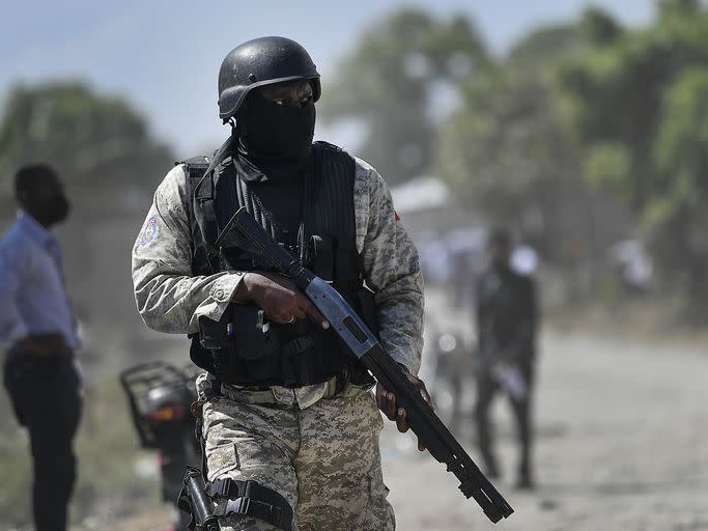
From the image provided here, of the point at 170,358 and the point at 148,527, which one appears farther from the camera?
the point at 170,358

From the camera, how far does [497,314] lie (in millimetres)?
20428

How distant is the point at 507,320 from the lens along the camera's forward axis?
20272 millimetres

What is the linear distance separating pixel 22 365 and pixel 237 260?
3918mm

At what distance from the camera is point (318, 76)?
8242mm

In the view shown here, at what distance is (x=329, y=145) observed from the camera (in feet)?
27.9

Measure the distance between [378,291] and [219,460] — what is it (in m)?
0.95

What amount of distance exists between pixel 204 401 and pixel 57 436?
11.5 ft

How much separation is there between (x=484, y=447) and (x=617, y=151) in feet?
122

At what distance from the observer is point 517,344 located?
20.2 meters

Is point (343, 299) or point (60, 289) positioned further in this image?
point (60, 289)

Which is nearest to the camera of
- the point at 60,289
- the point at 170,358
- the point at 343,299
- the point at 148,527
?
the point at 343,299

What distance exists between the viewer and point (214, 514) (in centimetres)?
762

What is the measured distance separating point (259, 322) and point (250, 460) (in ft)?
1.34

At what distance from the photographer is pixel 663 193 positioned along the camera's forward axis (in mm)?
53505

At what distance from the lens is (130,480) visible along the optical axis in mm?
22396

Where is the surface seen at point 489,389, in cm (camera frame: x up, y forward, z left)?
(-95, 2057, -105)

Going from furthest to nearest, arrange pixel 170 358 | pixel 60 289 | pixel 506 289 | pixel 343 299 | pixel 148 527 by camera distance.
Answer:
pixel 170 358, pixel 506 289, pixel 148 527, pixel 60 289, pixel 343 299

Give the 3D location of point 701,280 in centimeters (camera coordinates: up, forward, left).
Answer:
(-30, 5351, -695)

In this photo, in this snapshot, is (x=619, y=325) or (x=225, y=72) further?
(x=619, y=325)

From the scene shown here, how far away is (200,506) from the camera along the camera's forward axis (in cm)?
783

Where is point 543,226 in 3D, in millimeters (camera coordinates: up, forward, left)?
(1086, 74593, -5298)

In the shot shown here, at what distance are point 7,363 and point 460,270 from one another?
65.3 metres
